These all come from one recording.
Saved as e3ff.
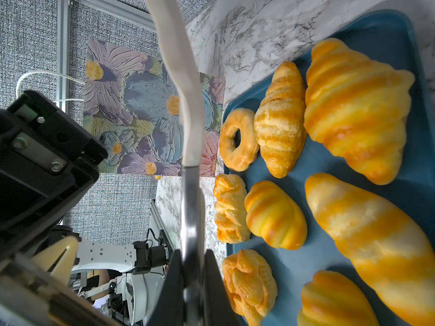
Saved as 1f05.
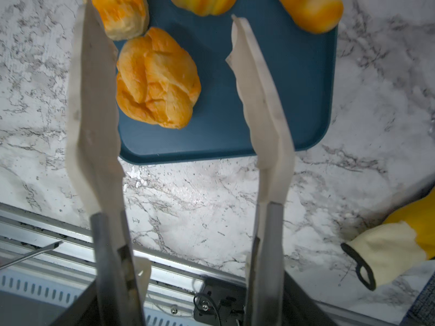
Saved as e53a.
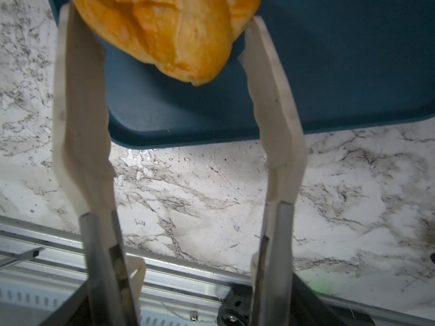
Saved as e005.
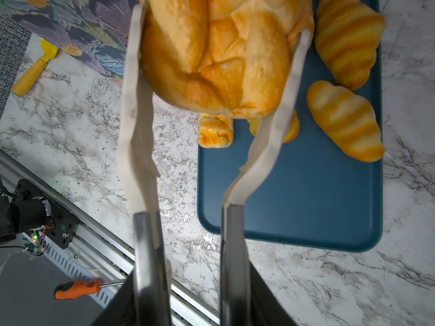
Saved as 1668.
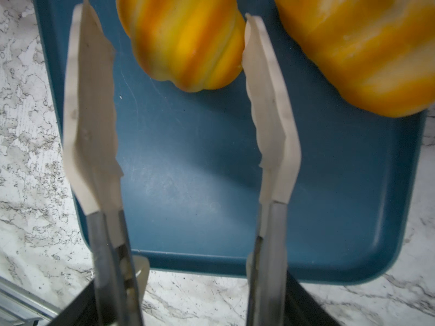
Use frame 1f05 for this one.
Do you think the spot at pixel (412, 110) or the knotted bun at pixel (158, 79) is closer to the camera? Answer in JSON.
{"value": "knotted bun at pixel (158, 79)"}
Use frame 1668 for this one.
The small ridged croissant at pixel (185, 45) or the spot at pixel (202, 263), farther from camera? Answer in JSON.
{"value": "spot at pixel (202, 263)"}
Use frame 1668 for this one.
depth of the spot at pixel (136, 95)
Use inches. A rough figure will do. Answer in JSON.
{"value_in": 6}
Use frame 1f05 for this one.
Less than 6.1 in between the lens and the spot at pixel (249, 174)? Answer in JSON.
{"value": false}
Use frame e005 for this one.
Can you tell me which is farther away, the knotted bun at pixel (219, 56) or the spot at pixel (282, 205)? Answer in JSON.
{"value": "spot at pixel (282, 205)"}
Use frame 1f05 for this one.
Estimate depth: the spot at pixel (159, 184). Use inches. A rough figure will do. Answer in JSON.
{"value_in": 10}
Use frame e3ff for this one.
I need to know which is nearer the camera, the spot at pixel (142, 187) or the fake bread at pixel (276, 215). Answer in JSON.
{"value": "fake bread at pixel (276, 215)"}
